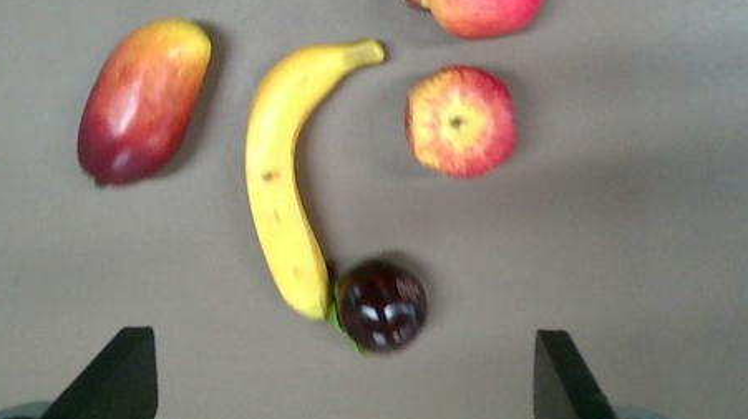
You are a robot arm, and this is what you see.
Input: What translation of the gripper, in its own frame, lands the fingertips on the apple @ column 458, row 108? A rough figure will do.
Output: 5 cm to the right, 5 cm up and 22 cm forward
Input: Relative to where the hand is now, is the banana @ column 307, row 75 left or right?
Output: left
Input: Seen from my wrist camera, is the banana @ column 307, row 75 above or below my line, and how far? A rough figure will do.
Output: 7 cm up
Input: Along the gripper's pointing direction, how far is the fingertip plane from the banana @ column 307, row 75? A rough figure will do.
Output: approximately 25 cm
